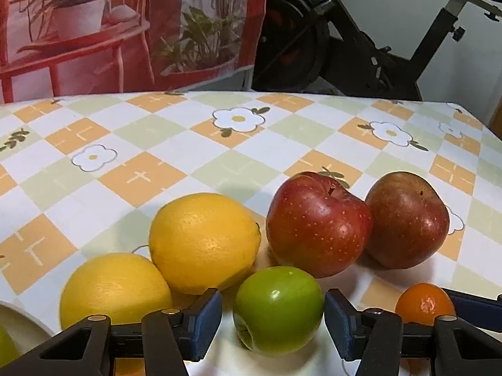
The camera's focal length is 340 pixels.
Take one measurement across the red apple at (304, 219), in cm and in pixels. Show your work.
Real size: about 5.9 cm
Opposite edges: (270, 206), (366, 243)
Size in the image = sqrt((366 - 270)^2 + (243 - 206)^2) = 103 px
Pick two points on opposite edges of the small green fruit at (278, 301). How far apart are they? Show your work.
Real size: about 4.1 cm
Opposite edges: (278, 266), (278, 355)
Size in the image = 355 - 266 = 89 px
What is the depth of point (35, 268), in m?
0.184
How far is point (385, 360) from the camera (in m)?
0.072
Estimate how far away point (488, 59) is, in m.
1.014
